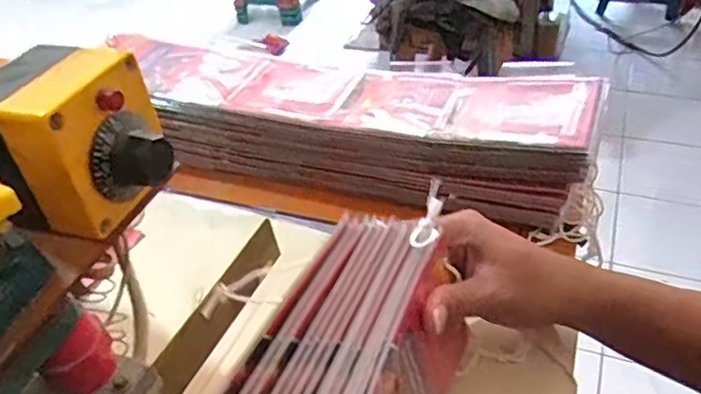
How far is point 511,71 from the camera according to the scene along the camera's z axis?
0.554 m

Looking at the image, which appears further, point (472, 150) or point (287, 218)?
point (287, 218)

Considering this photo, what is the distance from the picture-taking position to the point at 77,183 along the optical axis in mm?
291

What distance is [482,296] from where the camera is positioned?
1.263 feet

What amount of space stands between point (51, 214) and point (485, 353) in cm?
30.5

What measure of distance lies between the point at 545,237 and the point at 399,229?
221 mm

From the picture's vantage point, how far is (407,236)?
36.7cm

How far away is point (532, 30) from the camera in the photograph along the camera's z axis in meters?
2.624

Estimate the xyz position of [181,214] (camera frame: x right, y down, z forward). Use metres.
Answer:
(-0.168, 0.017, 0.596)

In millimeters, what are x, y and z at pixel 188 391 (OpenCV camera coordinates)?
(-126, 151, 465)

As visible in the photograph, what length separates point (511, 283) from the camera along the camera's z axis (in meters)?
0.388

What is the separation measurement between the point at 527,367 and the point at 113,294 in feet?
0.946

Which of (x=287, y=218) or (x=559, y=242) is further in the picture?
(x=287, y=218)

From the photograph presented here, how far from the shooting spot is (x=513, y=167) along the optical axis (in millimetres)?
498

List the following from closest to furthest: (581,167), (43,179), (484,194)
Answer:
1. (43,179)
2. (581,167)
3. (484,194)

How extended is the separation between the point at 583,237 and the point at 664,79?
204.0 cm

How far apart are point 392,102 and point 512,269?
23.3 cm

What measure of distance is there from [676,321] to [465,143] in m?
0.203

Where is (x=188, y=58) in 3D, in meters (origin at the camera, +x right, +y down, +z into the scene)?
(-0.183, -0.156, 0.676)

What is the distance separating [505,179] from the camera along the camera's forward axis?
511mm

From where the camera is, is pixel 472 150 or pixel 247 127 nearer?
pixel 472 150

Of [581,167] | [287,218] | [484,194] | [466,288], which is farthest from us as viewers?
[287,218]

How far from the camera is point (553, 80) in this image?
0.537m
